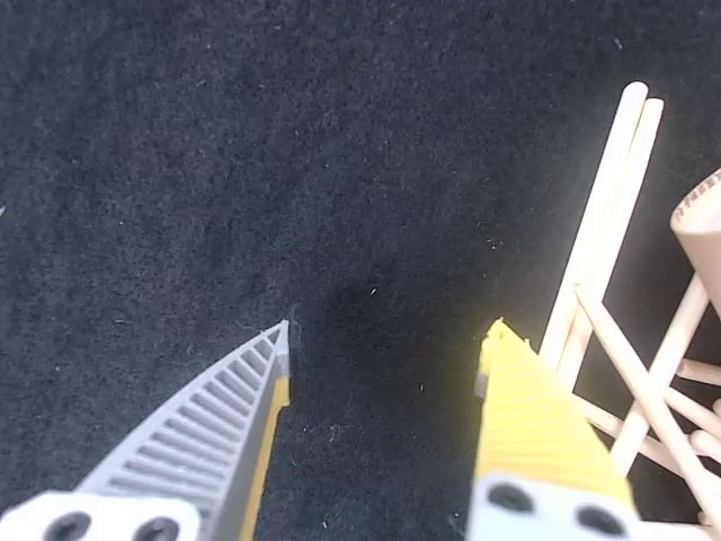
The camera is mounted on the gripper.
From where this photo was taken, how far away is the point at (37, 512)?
6.9 centimeters
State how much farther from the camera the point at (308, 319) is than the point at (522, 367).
3.2 centimeters
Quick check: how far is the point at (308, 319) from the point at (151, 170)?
5.7 centimeters
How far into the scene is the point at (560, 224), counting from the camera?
14.2 centimeters
